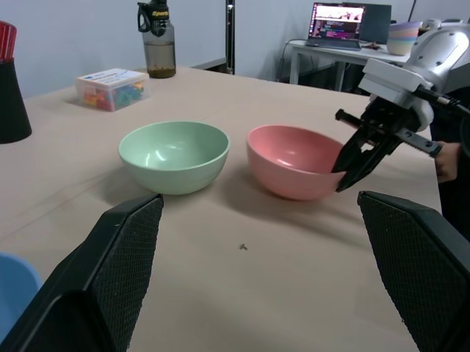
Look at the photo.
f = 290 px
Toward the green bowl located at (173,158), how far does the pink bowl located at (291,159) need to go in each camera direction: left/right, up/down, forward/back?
16.0 cm left; 0.2 cm up; 0.2 cm back
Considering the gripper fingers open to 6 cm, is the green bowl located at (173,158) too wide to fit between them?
yes
